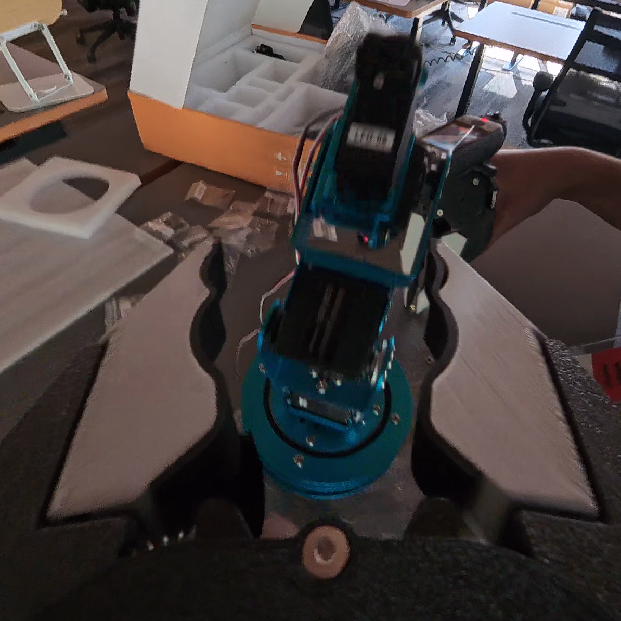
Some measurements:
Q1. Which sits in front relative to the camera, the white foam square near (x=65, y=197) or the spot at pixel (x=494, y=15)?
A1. the white foam square near (x=65, y=197)

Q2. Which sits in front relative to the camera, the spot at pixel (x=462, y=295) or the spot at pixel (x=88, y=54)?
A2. the spot at pixel (x=462, y=295)

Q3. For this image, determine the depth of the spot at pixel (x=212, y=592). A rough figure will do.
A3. 5 cm

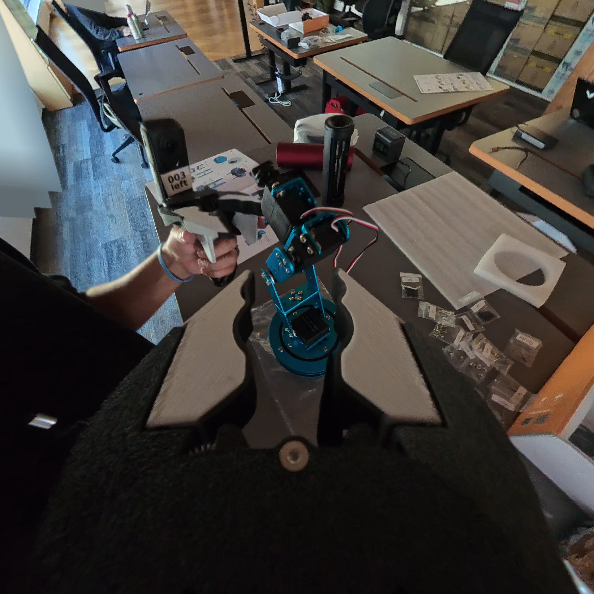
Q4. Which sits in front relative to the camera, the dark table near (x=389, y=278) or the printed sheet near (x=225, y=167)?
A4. the dark table

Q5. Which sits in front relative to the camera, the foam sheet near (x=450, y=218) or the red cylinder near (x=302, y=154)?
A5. the foam sheet

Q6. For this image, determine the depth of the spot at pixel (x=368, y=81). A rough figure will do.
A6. 170 cm

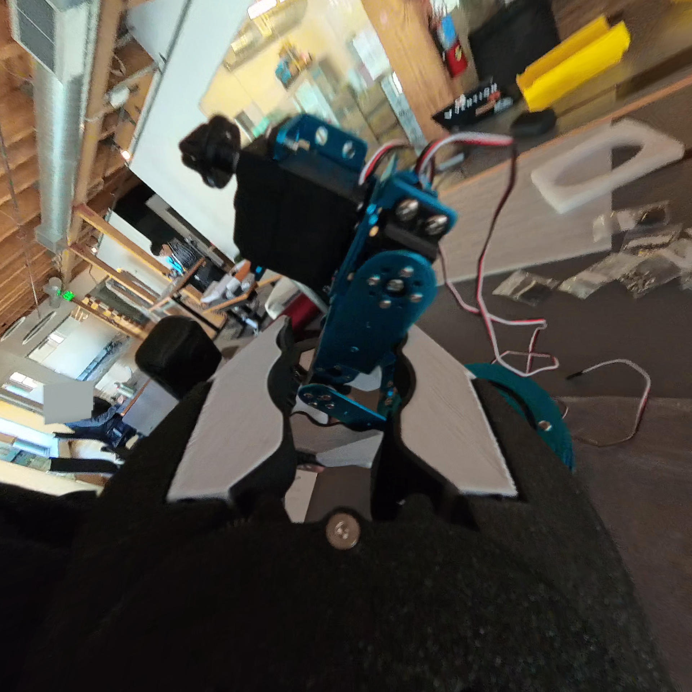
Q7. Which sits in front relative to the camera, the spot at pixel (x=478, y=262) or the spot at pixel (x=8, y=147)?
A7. the spot at pixel (x=478, y=262)

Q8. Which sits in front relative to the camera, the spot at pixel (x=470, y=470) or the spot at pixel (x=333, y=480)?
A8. the spot at pixel (x=470, y=470)

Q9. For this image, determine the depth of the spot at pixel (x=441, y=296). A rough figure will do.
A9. 44 cm

